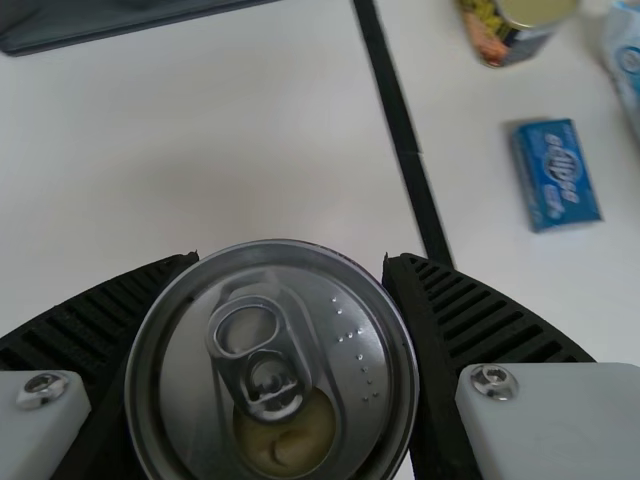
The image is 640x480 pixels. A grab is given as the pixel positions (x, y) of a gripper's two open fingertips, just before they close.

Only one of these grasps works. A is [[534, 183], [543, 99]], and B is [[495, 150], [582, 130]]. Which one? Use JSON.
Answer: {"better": "B", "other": "finger_hits_object"}

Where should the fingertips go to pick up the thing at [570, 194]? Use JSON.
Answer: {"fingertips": [[503, 207], [593, 150]]}

